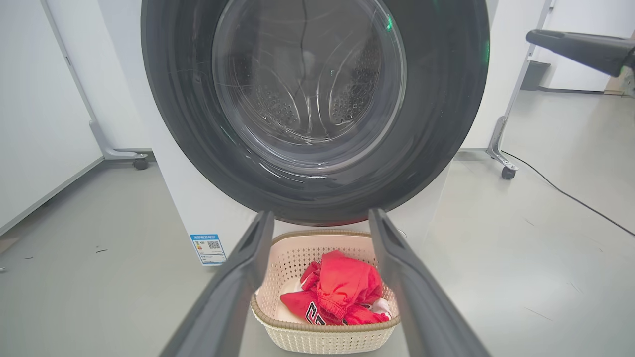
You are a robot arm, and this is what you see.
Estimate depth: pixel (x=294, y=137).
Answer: about 47.9 centimeters
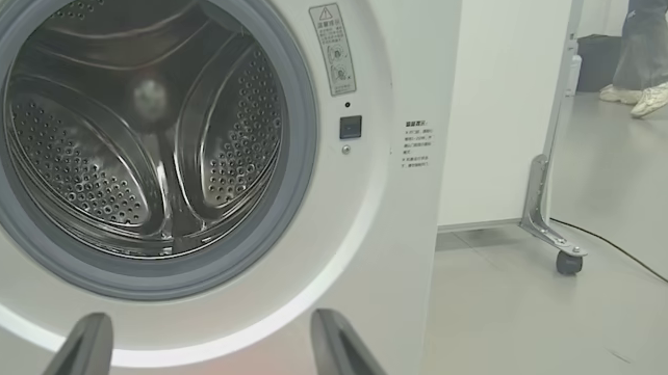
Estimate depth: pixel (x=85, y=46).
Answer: about 45.7 centimeters
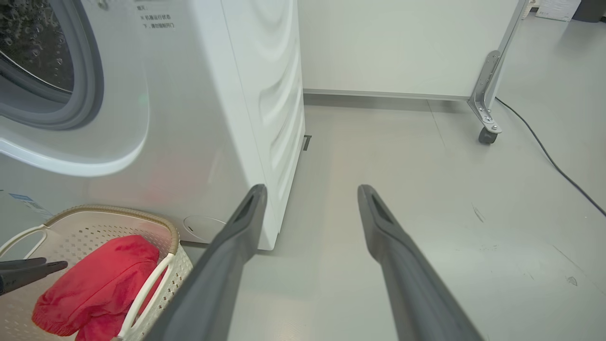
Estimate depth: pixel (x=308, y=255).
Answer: about 50.1 centimeters
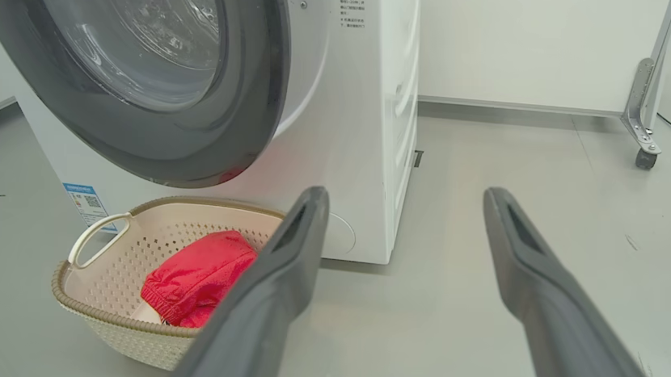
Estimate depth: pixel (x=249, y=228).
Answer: about 66.8 centimeters
